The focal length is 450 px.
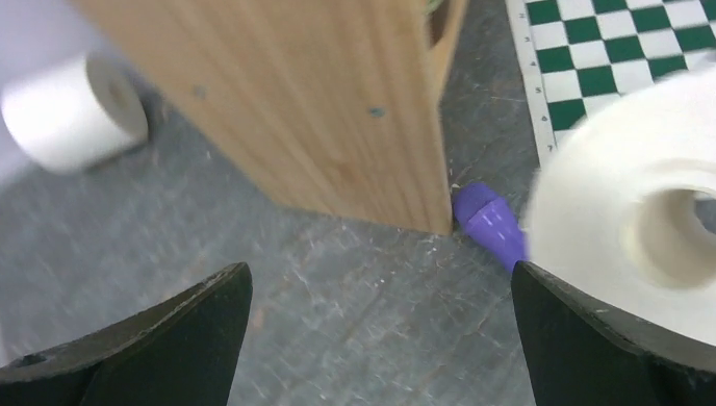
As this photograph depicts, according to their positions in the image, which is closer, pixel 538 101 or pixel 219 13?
pixel 219 13

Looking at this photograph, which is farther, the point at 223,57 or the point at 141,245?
the point at 141,245

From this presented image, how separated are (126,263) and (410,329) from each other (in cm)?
33.7

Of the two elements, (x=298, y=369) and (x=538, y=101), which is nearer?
(x=298, y=369)

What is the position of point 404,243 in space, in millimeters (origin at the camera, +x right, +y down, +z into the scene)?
(48, 41, 457)

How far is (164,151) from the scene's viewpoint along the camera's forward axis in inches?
23.08

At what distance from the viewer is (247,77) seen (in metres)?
0.287

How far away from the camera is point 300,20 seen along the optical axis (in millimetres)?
224

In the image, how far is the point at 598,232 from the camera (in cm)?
16.2

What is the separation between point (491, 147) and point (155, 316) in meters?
0.430

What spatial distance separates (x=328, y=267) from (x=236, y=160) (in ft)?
0.457

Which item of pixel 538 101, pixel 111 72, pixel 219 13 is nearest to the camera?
pixel 219 13

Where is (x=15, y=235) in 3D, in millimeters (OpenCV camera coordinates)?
(-430, 42, 590)

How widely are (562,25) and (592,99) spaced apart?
10.8 cm

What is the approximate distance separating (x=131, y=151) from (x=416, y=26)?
50.5 centimetres

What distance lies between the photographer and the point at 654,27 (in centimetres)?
48.6

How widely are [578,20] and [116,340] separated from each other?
1.891 feet

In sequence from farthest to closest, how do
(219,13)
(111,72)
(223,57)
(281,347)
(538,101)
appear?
(111,72) → (538,101) → (281,347) → (223,57) → (219,13)

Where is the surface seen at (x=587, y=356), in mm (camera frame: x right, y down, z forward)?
(49, 33, 91)

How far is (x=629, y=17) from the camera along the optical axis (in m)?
0.500

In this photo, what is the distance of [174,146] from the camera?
0.587 metres

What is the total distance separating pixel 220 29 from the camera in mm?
251

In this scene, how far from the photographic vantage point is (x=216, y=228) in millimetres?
520
